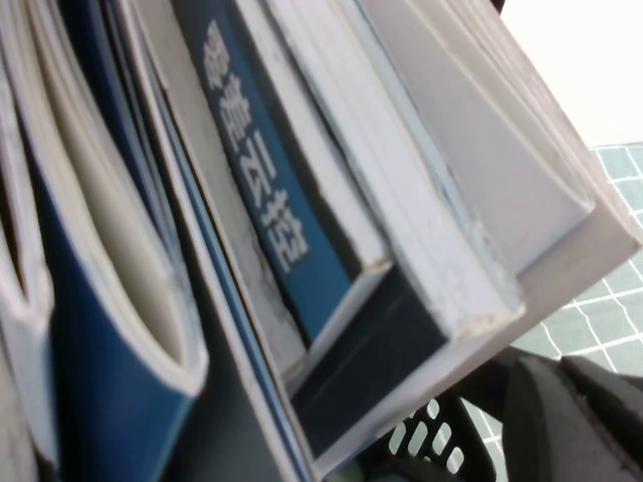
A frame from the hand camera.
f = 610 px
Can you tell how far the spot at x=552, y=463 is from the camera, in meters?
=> 0.079 meters
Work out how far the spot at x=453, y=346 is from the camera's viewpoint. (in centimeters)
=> 7.6 centimeters
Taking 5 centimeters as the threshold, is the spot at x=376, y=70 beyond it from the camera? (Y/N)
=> Y
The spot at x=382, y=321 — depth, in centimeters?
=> 8.2 centimeters
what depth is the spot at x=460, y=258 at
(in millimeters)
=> 79 millimeters
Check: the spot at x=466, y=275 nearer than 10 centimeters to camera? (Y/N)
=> Y
